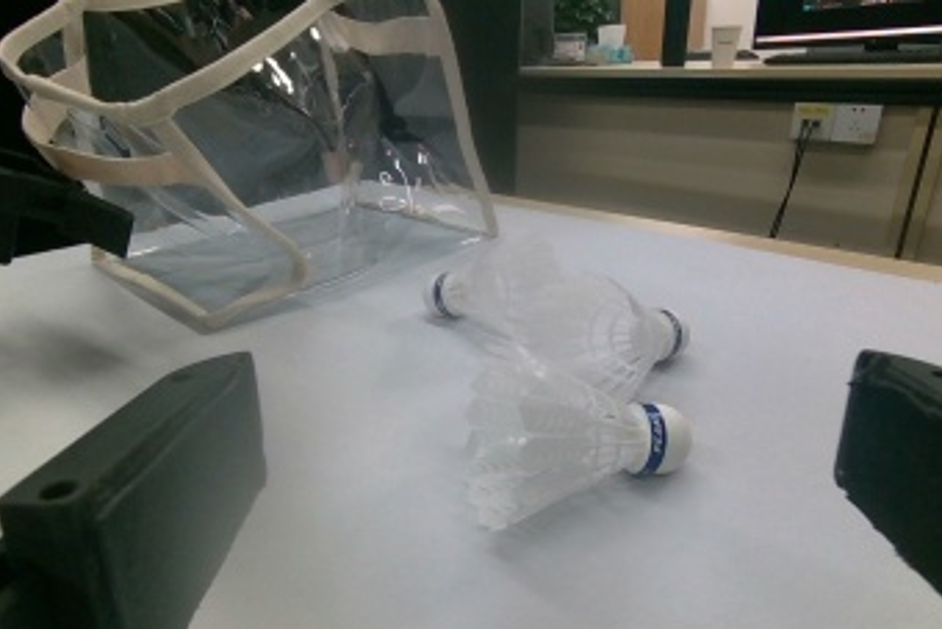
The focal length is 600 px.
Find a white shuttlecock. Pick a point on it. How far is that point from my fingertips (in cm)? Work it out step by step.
Where the fingertips would meet: pixel (542, 377), depth ≈ 11.2 cm
White shuttlecock: pixel (558, 436), depth ≈ 18.3 cm
Ahead = object depth - fingertip depth = 18.3 - 11.2 = 7.1 cm
Right of the fingertips ≈ 1.1 cm
Down from the fingertips ≈ 2.3 cm
Distance = √(ahead² + right² + down²) = √(7.1² + 1.1² + 2.3²) = 7.5 cm
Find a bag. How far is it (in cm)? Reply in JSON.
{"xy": [256, 117], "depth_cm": 33.4}
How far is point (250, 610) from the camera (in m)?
0.18
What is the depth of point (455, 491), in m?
0.22
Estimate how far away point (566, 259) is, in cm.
44.9
